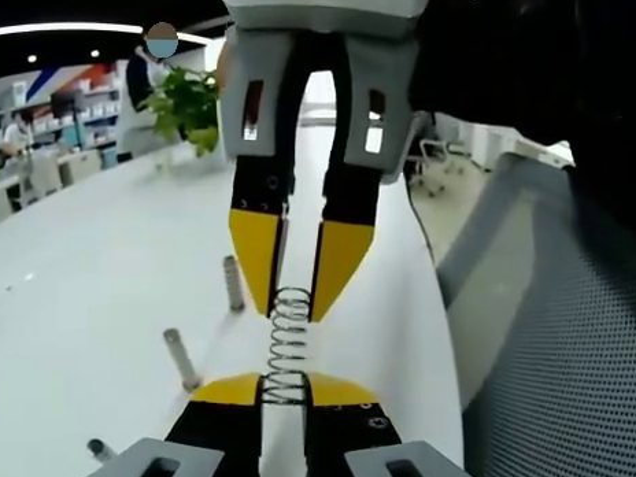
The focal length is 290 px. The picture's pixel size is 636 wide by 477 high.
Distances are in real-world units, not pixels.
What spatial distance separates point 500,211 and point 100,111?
522.8cm

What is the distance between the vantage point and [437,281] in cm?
33.6

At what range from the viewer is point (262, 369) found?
0.21 meters

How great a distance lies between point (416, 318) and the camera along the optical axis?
10.28 inches

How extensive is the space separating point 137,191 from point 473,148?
15.178 feet

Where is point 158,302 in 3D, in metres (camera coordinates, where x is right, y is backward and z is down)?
(-0.171, -0.274, 0.070)

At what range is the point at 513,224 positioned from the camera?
0.25 metres

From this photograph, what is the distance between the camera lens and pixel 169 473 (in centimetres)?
4.3

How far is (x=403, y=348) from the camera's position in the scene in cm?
22.8

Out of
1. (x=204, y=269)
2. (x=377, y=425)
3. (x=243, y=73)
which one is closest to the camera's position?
(x=377, y=425)

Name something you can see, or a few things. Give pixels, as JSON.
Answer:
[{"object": "spring", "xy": [289, 343]}]

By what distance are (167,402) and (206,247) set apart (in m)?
0.25

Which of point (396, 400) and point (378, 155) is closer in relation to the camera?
point (378, 155)

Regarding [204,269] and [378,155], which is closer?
[378,155]

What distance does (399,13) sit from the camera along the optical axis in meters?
0.08

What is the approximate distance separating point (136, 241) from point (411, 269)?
0.41 meters

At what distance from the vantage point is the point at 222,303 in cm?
27.9

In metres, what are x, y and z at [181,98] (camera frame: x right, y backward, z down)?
(-0.364, -0.663, -0.388)
